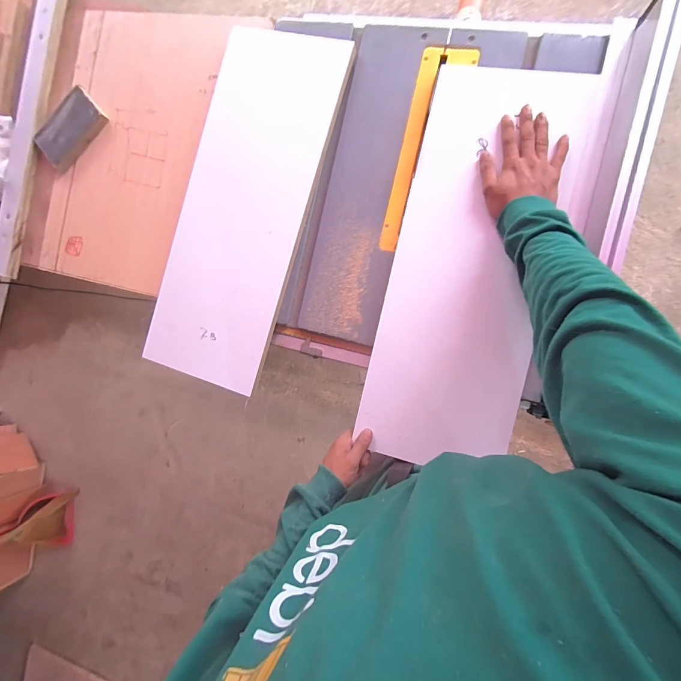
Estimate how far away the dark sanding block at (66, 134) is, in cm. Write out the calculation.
Edge pixels: (93, 101), (45, 159)
Actual span ~ 15.9 cm
Apparent span = sqrt((93 - 45)**2 + (159 - 101)**2) = 75 px
Focal length ~ 340 px
Distance from the camera = focal length * actual span / apparent span = 340 * 15.9 / 75 = 72.1 cm
